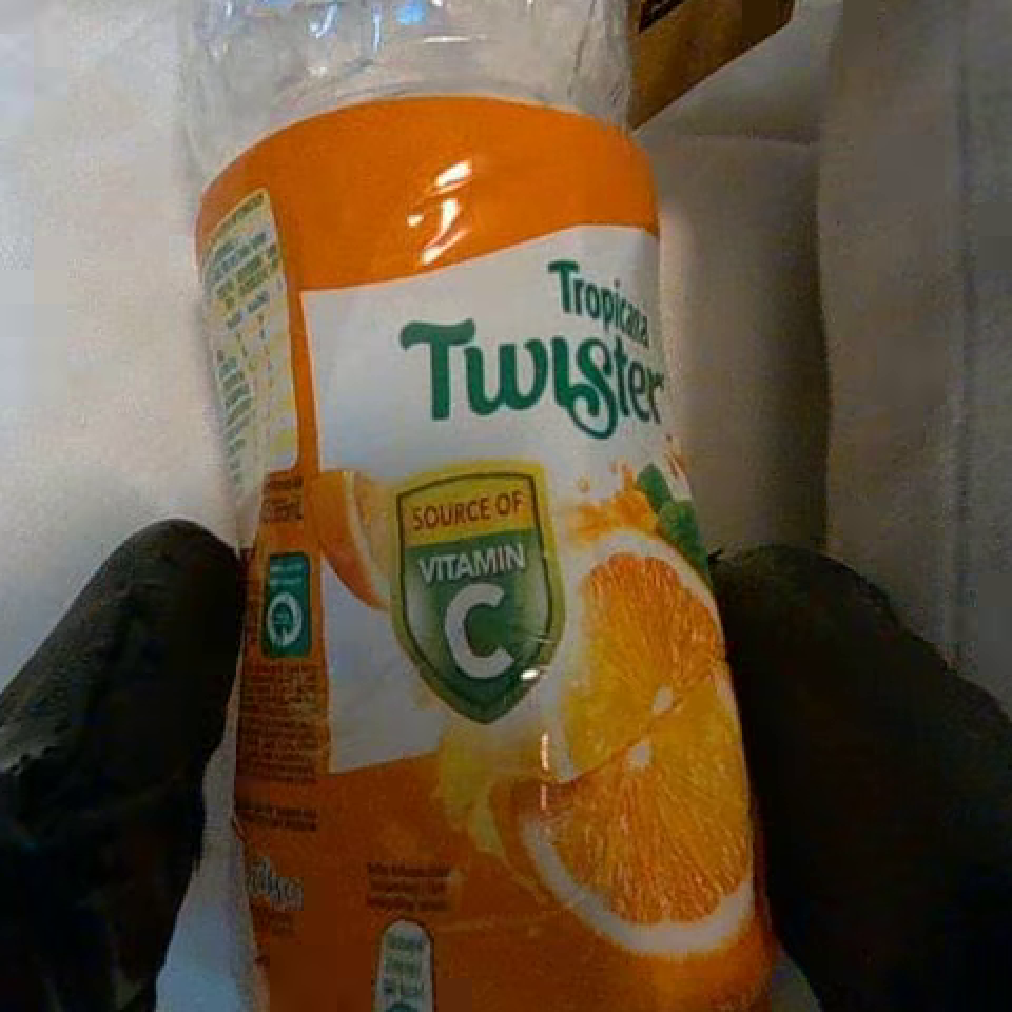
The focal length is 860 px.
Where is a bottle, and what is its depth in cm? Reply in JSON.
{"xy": [496, 806], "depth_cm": 7.0}
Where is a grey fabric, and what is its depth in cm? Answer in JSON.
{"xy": [949, 142], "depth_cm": 9.4}
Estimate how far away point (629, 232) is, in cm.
8.6
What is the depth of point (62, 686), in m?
0.066
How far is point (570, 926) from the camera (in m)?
0.068
